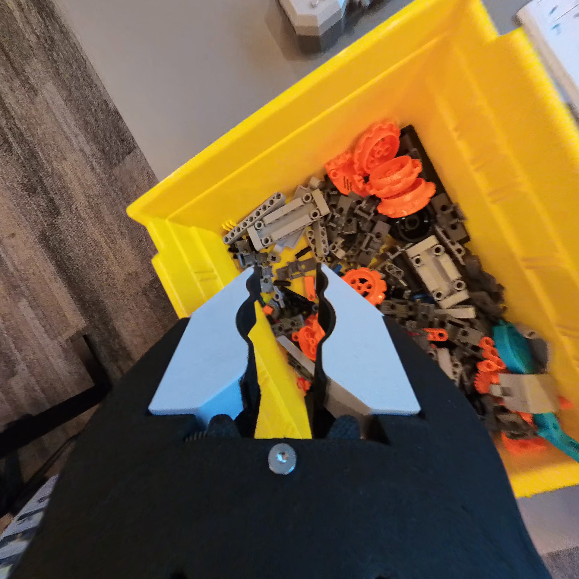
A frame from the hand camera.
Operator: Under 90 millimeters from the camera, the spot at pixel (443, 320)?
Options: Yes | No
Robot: No
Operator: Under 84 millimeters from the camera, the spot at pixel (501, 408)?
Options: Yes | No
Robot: No
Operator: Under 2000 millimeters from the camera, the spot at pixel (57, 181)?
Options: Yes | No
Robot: Yes
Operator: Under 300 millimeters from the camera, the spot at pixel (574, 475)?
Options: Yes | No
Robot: Yes
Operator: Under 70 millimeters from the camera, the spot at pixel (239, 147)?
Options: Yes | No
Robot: No
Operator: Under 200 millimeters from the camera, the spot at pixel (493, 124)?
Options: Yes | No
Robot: Yes
